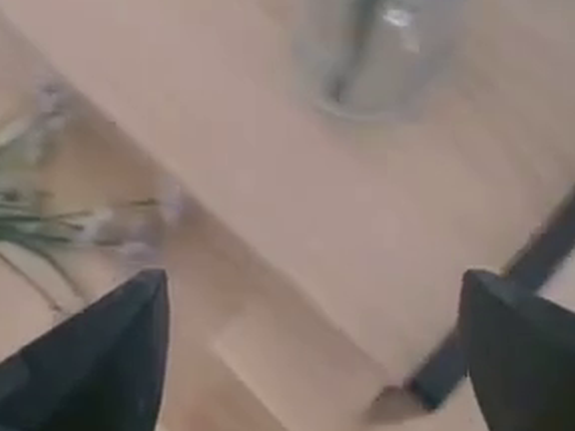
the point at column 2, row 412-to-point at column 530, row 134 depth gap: 18 cm
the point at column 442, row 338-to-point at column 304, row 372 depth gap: 14 cm
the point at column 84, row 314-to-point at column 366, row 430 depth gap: 27 cm
